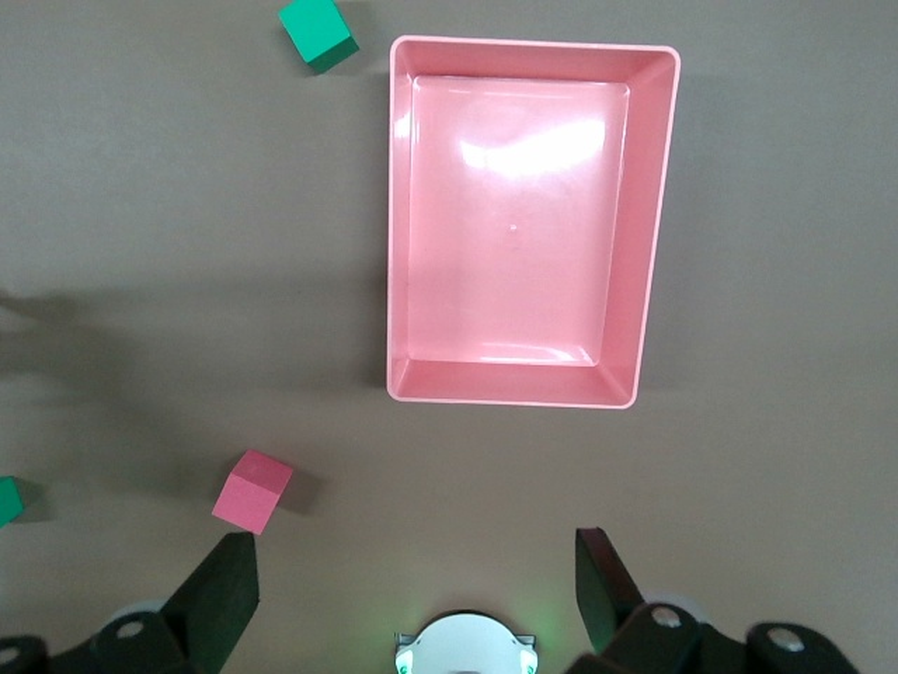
the pink tray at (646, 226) lateral position vs fingertips: right by 0.193 metres
the pink tray along-axis offset from the jaw tips: 0.352 metres
